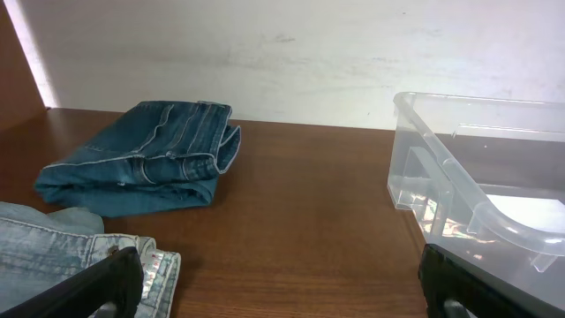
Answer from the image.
The remaining forward travel before the fingers are even with the container located at 457,177 is 12 centimetres.
Along where the gripper points, the separation between its tips and the blue garment located at 146,168 is 24 centimetres.
Measured sideways from the fingers, the position of the blue garment located at 146,168 is 17 centimetres left.
